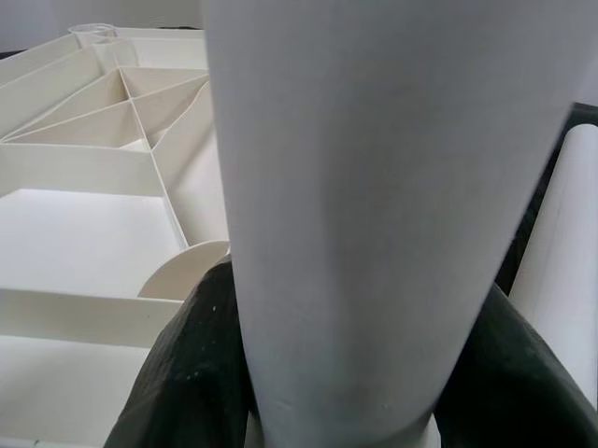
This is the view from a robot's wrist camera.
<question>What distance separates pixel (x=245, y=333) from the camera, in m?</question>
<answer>Estimated at 0.058 metres.</answer>
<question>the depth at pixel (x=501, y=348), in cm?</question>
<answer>It's 5.5 centimetres away.</answer>
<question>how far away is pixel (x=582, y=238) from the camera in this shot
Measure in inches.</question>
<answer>The depth is 7.5 inches.</answer>
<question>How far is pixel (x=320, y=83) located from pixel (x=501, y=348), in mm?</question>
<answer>About 46 millimetres.</answer>
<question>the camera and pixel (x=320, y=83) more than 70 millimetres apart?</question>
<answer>No.</answer>
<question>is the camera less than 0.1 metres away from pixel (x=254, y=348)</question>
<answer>Yes.</answer>
